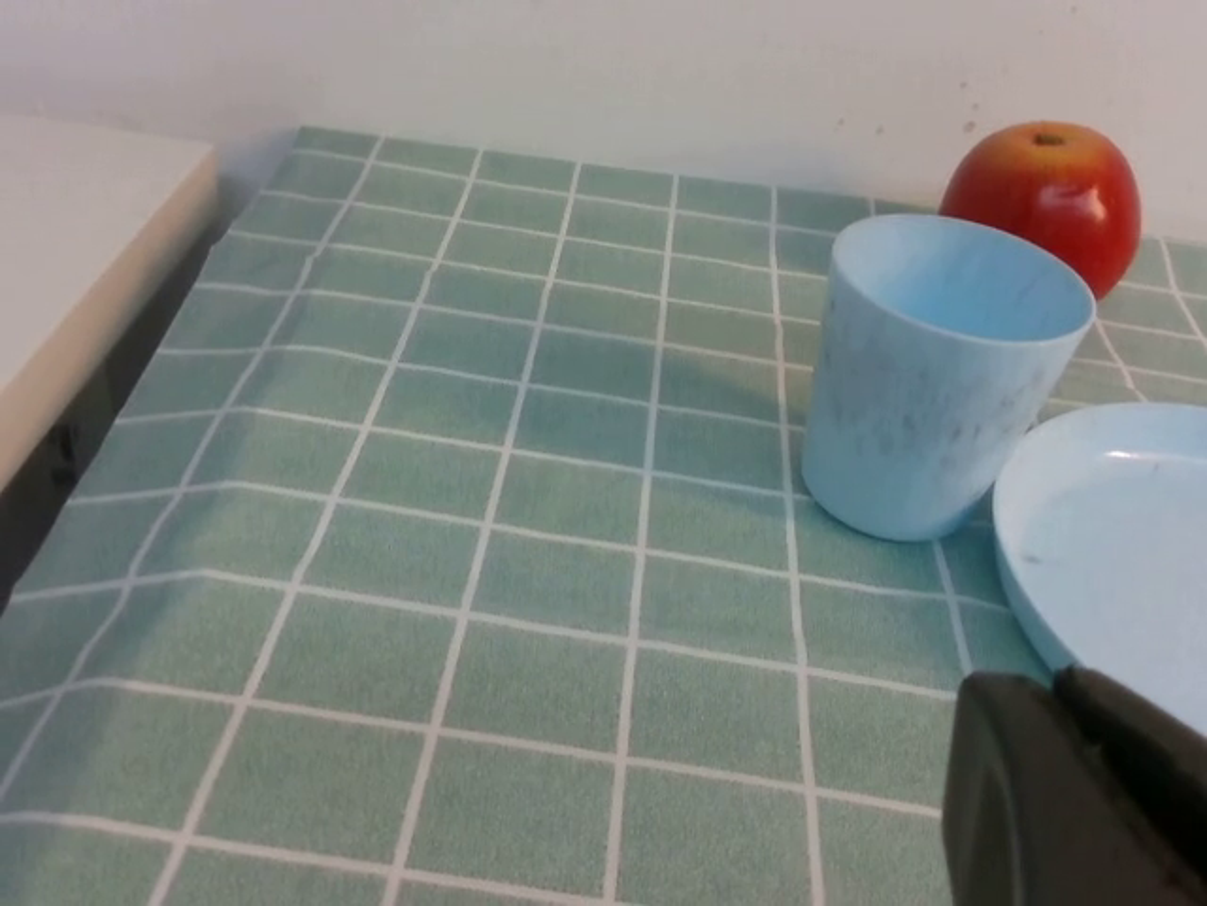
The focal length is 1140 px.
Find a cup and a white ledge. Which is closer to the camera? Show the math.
Cup: at (938, 380), depth ≈ 33.4 cm
White ledge: at (76, 265), depth ≈ 45.8 cm
Comparison: 33.4 < 45.8
Closer: cup
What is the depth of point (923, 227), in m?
0.377
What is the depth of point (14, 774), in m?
0.276
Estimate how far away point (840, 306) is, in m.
0.348
